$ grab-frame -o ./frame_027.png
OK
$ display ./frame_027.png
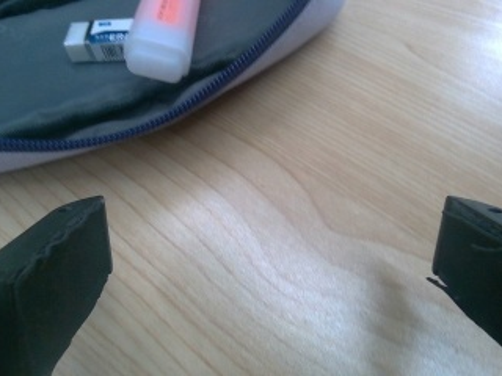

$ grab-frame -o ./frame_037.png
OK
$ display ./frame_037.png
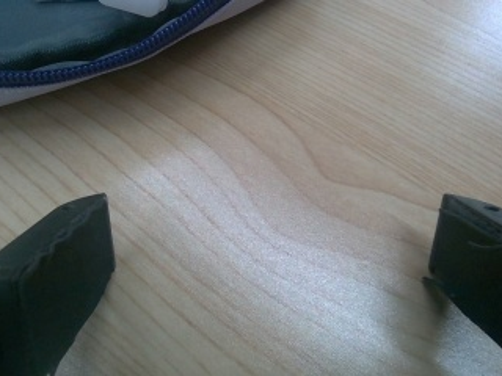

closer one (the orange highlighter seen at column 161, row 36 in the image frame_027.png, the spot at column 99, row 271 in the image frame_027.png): the spot at column 99, row 271 in the image frame_027.png
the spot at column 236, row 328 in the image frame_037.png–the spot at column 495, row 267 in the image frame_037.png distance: 0.060 metres
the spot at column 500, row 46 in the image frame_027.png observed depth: 0.172 metres
